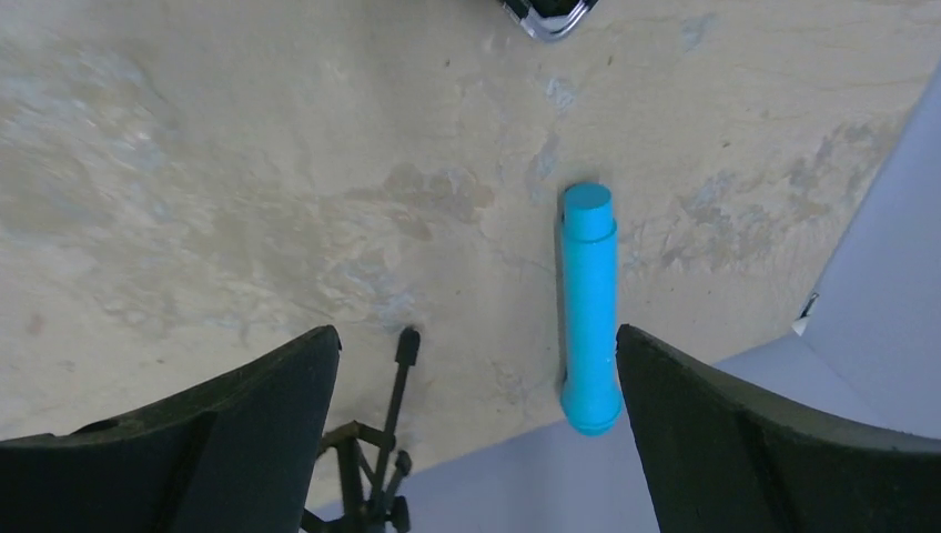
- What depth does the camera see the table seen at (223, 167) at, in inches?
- 7.9 inches
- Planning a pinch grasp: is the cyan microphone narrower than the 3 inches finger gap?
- Yes
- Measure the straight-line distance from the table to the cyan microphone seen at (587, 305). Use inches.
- 8.2 inches
